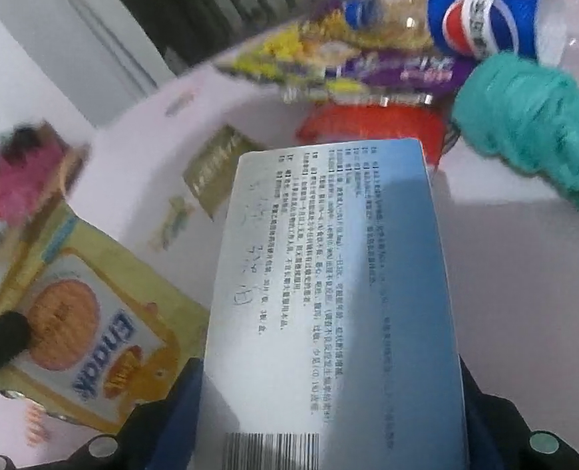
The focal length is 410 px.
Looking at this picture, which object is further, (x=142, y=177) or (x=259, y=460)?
(x=142, y=177)

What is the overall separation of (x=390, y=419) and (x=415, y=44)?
10.77 inches

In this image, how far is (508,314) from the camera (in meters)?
0.160

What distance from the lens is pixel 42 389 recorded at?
0.145 meters

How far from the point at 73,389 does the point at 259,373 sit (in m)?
0.102

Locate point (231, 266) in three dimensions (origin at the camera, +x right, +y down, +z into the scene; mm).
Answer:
(-19, 10, 132)

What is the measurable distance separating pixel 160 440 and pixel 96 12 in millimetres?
1774

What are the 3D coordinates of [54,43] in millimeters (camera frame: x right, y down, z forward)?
(-948, -762, 1310)

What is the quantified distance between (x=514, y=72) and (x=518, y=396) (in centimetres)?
14.4

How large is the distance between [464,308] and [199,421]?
0.419 ft

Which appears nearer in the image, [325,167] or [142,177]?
[325,167]

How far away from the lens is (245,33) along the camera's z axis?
236.4 cm

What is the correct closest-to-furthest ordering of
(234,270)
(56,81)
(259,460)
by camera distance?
(259,460) → (234,270) → (56,81)

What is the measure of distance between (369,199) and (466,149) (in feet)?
0.419

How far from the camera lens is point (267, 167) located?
15.5 centimetres

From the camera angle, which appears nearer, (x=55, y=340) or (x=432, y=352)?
(x=432, y=352)

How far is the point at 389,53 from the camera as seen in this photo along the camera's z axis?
0.932ft

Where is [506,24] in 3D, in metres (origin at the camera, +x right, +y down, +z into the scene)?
(0.119, -0.123, 0.188)

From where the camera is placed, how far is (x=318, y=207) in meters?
0.138

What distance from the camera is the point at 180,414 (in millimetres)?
93

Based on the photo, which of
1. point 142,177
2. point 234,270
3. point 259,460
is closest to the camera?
point 259,460

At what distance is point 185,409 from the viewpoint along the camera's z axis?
0.096 m

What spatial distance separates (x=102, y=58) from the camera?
1475 mm
